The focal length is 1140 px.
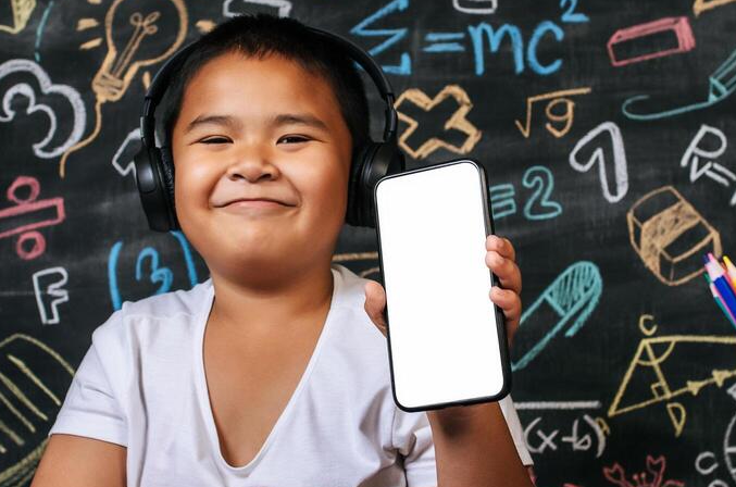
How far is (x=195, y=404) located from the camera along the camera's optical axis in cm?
123

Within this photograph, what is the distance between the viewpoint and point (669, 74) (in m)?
1.71

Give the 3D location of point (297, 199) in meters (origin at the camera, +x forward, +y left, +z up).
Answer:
(1.22, 0.08, 0.05)

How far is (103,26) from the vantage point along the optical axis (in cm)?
173

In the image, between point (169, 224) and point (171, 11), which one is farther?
point (171, 11)

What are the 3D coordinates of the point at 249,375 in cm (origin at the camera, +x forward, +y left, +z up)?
(126, 13, -15)

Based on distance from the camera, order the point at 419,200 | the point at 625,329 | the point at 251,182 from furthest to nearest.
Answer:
the point at 625,329
the point at 251,182
the point at 419,200

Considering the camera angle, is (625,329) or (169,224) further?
(625,329)

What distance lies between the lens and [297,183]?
4.00ft

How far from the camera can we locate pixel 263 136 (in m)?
1.25

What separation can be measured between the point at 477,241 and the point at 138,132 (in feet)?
3.45

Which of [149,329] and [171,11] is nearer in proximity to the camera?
[149,329]

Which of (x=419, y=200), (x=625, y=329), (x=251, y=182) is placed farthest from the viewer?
(x=625, y=329)

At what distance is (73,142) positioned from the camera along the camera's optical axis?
171cm

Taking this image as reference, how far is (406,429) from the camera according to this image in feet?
3.95

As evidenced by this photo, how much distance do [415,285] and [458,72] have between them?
3.22 feet

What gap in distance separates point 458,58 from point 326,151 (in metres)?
0.55

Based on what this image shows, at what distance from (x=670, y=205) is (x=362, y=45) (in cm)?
51

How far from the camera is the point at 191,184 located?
125 cm

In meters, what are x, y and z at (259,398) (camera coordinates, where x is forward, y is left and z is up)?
(1.25, 0.12, -0.17)

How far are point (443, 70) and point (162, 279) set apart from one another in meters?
0.53

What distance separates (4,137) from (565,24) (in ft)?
2.85

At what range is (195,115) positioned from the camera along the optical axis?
1279mm
